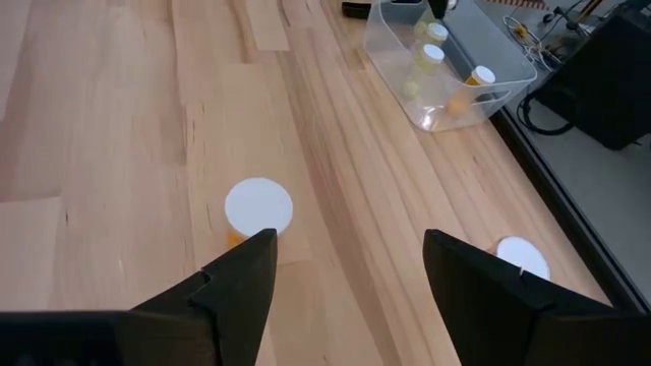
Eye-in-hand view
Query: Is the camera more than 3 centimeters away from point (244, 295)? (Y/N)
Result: Y
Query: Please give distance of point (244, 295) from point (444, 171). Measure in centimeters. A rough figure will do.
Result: Around 34 centimeters, point to point.
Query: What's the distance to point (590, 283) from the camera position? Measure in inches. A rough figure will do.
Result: The depth is 13 inches.
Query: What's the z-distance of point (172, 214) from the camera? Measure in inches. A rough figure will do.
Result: It's roughly 11 inches from the lens.
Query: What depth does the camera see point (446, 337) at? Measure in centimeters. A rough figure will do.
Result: It's 27 centimeters away.
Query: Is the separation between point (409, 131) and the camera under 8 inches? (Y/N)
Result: N
